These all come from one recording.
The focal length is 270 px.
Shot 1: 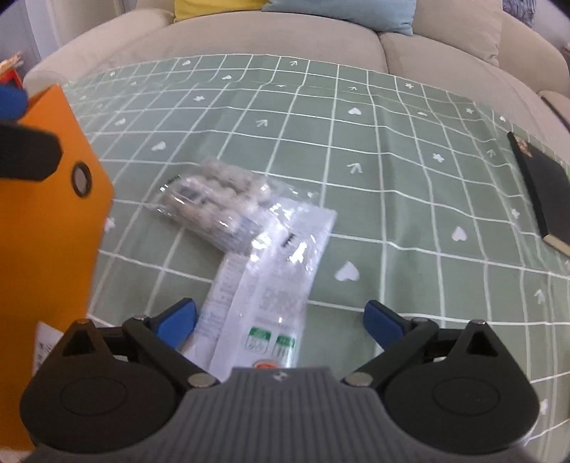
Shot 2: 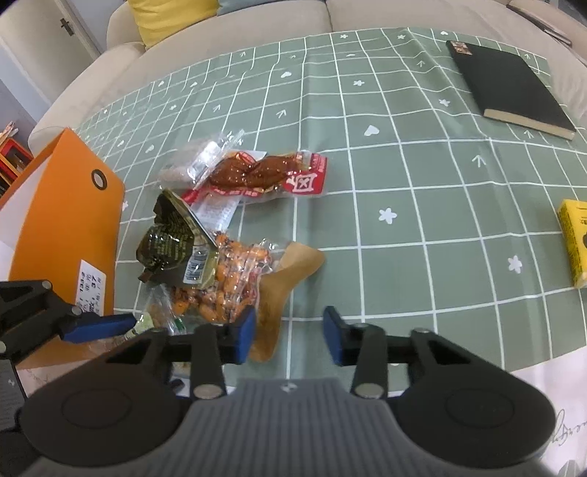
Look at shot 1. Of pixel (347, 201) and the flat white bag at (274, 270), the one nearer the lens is the flat white bag at (274, 270).
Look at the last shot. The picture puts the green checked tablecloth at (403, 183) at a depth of 20.3 centimetres.
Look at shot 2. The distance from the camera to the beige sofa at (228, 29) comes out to 51.0 centimetres.
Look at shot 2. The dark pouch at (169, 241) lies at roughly 19.2 centimetres from the camera.
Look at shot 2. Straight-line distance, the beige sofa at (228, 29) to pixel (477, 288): 72.7 centimetres.
